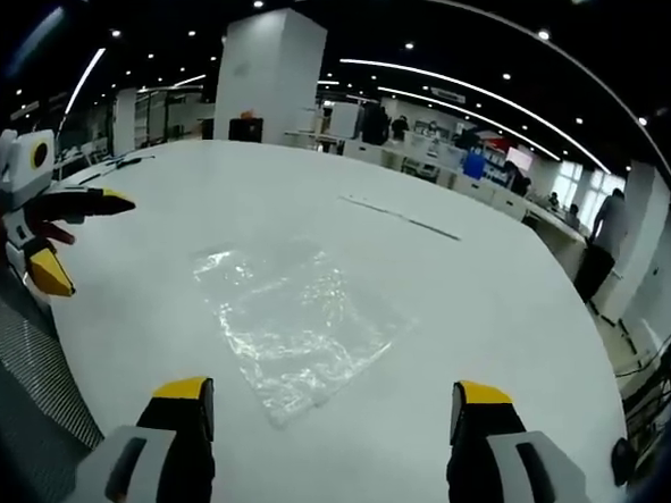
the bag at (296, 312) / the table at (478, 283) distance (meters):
0.296
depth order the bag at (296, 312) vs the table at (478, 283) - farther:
table
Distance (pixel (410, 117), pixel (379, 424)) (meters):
6.132
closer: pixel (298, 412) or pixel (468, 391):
pixel (468, 391)
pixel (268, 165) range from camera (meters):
0.750
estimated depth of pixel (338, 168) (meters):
0.857
